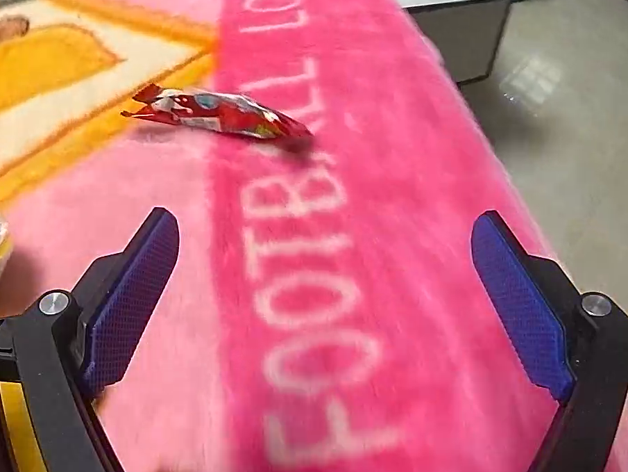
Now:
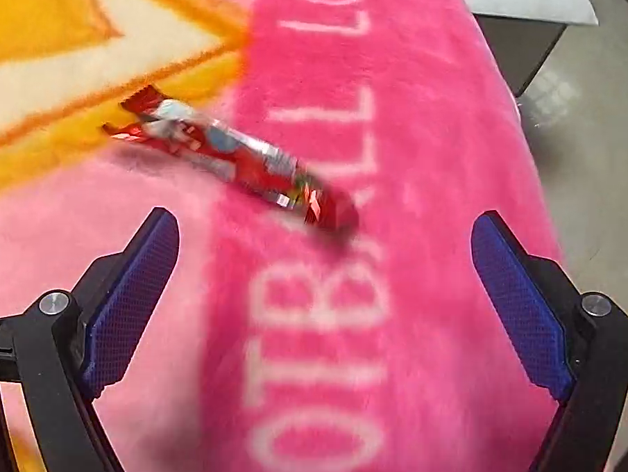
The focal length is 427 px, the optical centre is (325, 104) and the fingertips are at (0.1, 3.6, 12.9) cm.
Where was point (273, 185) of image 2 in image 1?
[248, 124]
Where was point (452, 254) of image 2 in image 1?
[390, 153]
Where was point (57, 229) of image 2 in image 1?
[96, 191]
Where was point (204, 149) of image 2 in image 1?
[196, 111]
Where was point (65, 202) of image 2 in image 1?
[100, 172]
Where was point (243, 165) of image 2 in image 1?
[225, 116]
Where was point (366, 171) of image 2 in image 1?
[315, 110]
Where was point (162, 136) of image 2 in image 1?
[165, 109]
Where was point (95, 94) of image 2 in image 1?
[112, 100]
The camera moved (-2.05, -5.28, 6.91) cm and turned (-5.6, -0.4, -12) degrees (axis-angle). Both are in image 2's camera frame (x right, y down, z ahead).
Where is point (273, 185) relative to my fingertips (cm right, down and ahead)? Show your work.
Match in image 1: (248, 124)
Lens distortion: small
Corrected for the turn = (248, 124) rotated by (5.6, 0.4, 12) degrees = (253, 66)
Disparity in y = 66 − 185 = -119 px
Pixels from centre = 66 − 104 = -38 px
Depth = (focal length × move down − pixels from centre × move ahead) / disparity = (427 × (-5.28) − (-38) × 6.91) / (-119) = (-2254.56 − (-262.58)) / (-119) = -1991.98 / (-119) = 16.7 cm
Right of the camera = (x − centre x) × depth / focal length = (273 − 325) × 16.7 / 427 = -2.0 cm
Down from the camera = (y − centre y) × depth / focal length = (185 − 104) × 16.7 / 427 = 3.2 cm
From the fingertips = (right, down, depth) − fingertips = (-2.0, 3.2, 16.7) − (0.1, 3.6, 12.9) = (-2.1, -0.4, 3.8) cm
Between the fingers? no
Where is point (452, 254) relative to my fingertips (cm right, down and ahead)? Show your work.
Match in image 1: (390, 153)
Lens distortion: too large to triangulate
Depth ≈ 17.0 cm
Right of the camera ≈ 5.5 cm
Down from the camera ≈ 6.4 cm
From the fingertips = (right, down, depth) − fingertips = (5.5, 6.4, 17.0) − (0.1, 3.6, 12.9) = (5.4, 2.8, 4.1) cm
Between the fingers? no
